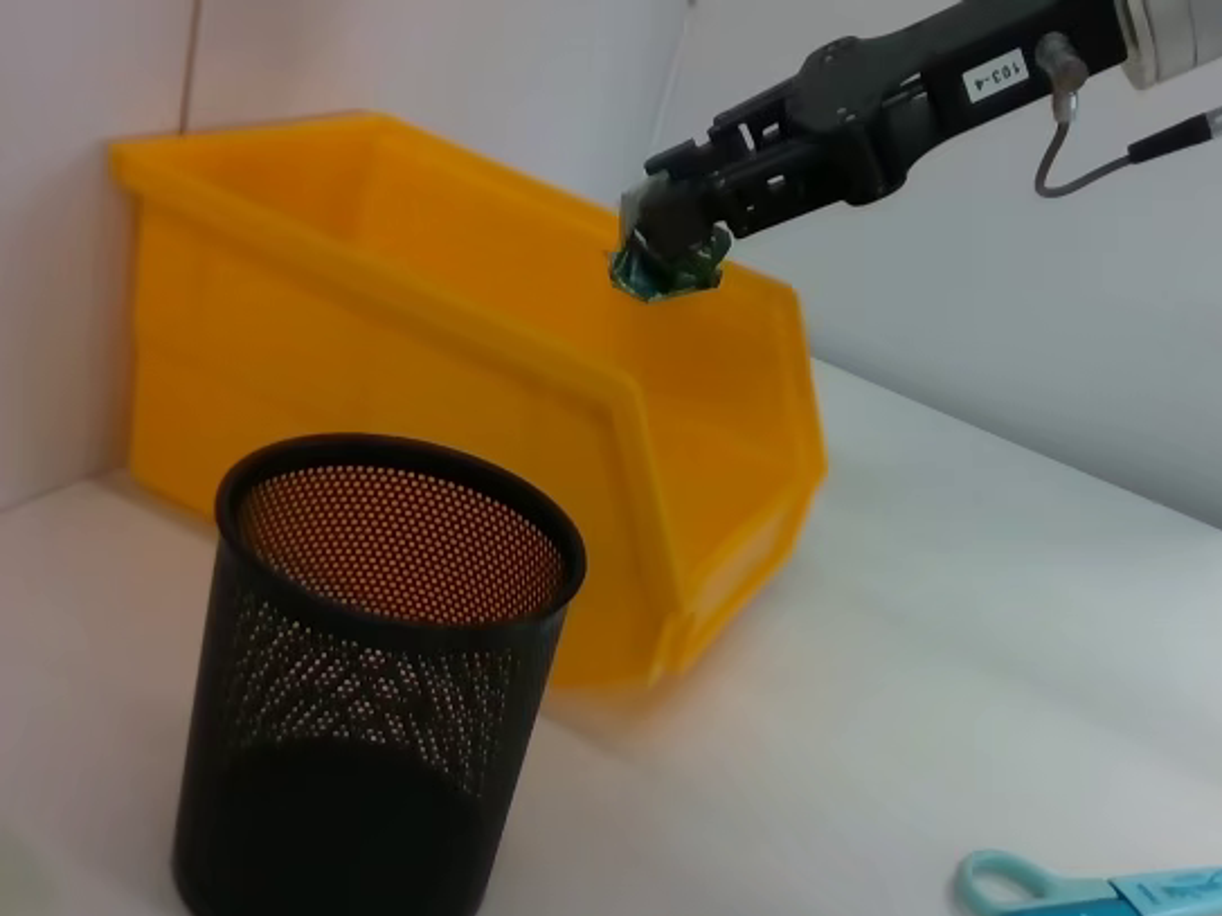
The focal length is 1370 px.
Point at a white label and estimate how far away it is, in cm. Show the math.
Pixel: (995, 77)
Endpoints: (966, 89), (1023, 63)
Size in the image = √((1023 − 966)² + (89 − 63)²) = 63 px
Actual size ≈ 1.8 cm
Depth = focal length × actual size / size in the image = 1370 × 1.8 / 63 = 39.1 cm
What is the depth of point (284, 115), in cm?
48.9
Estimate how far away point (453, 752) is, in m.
0.303
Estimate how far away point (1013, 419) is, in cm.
81.0
